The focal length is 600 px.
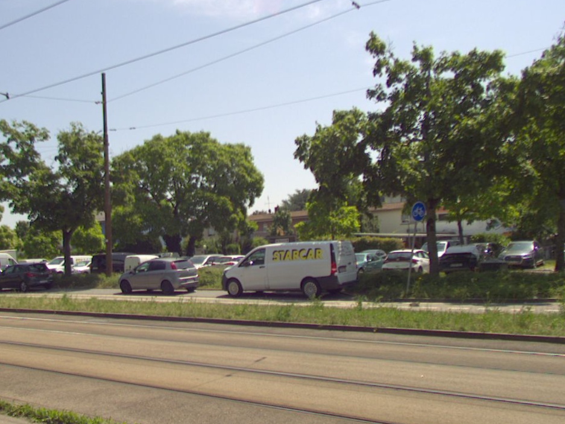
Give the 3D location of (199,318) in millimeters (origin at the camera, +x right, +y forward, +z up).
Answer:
(-1838, 13160, -2280)

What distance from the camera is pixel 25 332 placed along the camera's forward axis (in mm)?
11333

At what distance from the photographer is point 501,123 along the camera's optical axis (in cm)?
2118

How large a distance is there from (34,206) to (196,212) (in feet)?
78.8

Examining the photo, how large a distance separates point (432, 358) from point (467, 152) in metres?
15.3

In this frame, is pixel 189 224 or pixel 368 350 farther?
pixel 189 224

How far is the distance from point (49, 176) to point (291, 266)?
16.7m

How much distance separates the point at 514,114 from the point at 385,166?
14.8 ft

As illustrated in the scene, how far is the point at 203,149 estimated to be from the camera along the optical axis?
56.5 metres

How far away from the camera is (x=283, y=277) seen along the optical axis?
21312 mm

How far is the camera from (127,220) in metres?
53.2

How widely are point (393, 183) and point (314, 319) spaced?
12.7 m

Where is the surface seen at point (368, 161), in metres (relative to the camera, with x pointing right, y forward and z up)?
(3.13, 23.88, 1.81)

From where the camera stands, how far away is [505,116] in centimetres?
2092

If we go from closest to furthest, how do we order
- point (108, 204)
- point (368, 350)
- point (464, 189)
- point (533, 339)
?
point (368, 350), point (533, 339), point (464, 189), point (108, 204)

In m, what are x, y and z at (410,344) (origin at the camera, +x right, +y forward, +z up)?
(1.88, 9.36, -1.94)

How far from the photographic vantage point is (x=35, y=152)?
3323cm

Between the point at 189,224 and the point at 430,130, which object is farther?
the point at 189,224

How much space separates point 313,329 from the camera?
36.2 ft

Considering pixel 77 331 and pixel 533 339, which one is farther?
pixel 77 331

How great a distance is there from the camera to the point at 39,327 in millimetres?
12358

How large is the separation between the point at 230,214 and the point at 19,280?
27.4 metres

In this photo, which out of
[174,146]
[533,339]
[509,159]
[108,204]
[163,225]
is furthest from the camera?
[174,146]
